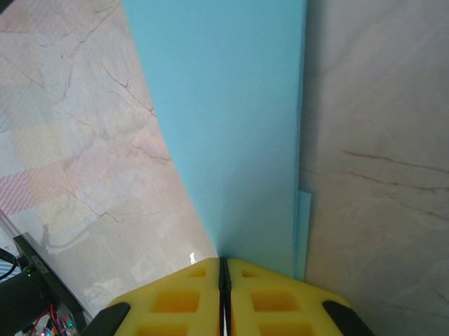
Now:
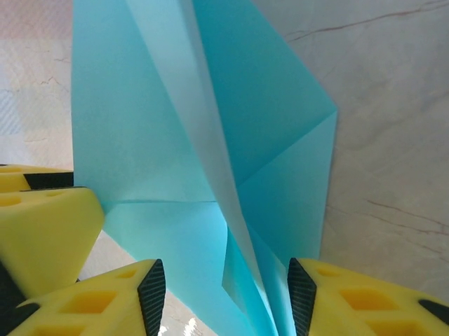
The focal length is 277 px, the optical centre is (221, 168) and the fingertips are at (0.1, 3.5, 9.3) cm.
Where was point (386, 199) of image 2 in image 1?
[370, 145]
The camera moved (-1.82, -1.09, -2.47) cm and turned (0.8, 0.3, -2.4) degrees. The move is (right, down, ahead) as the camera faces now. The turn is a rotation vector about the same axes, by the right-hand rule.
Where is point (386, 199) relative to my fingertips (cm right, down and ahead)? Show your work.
Same point in image 1: (370, 145)
Lens distortion: small
With the camera's turn undone = (370, 145) rotated by (-0.8, -0.3, 2.4) degrees = (369, 155)
Parallax in y = 155 − 199 = -44 px
Pixels from centre = 155 − 168 = -13 px
Depth = (focal length × move down − pixels from centre × move ahead) ÷ parallax = (277 × (-1.09) − (-13) × (-2.47)) ÷ (-44) = (-301.93 − 32.11) ÷ (-44) = -334.04 ÷ (-44) = 7.6 cm
Right of the camera = (x − centre x) × depth ÷ focal length = (386 − 221) × 7.6 ÷ 277 = 4.5 cm
Down from the camera = (y − centre y) × depth ÷ focal length = (199 − 168) × 7.6 ÷ 277 = 0.9 cm
Offset = (right, down, depth) − fingertips = (4.5, 0.9, 7.6) − (0.1, 3.5, 9.3) = (4.4, -2.6, -1.7) cm
Would closing now pinch that exact spot? no
